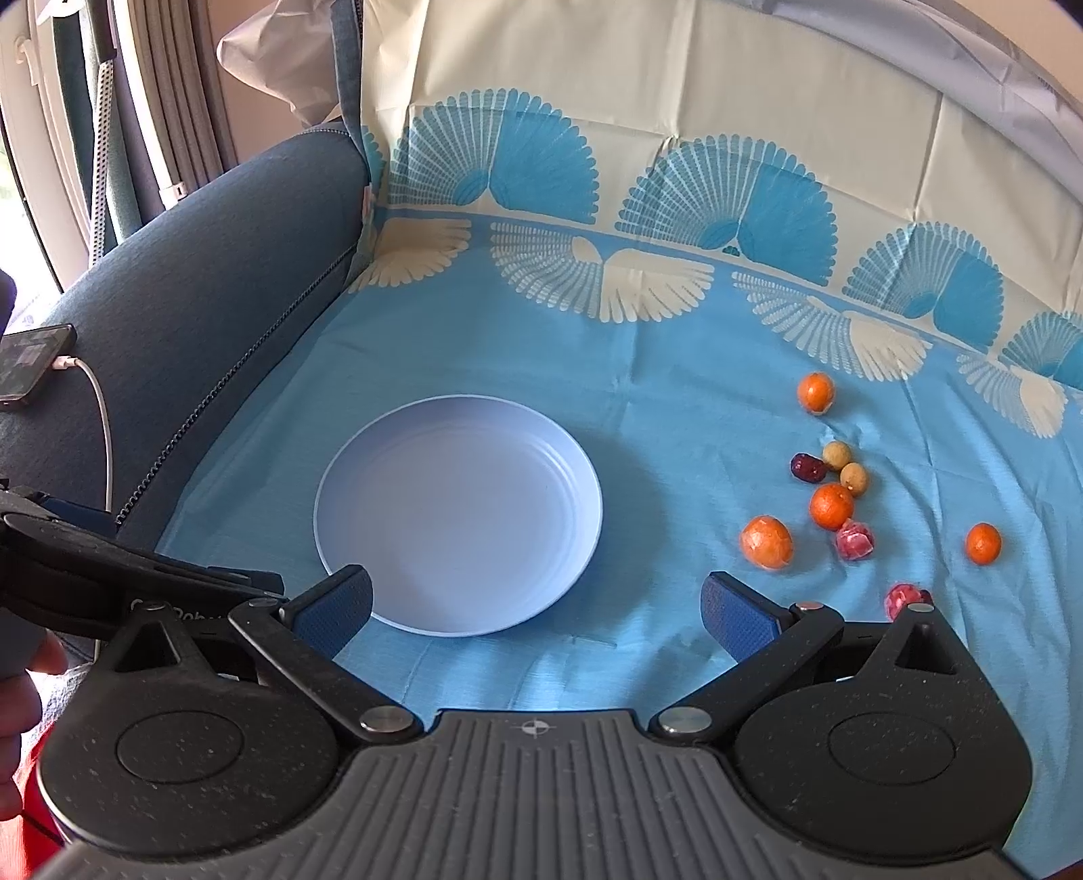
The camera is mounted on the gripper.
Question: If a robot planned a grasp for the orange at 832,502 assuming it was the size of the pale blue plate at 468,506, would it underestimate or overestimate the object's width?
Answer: overestimate

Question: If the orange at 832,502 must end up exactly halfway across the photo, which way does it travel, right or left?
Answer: left

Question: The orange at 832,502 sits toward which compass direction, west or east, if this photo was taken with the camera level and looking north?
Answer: east

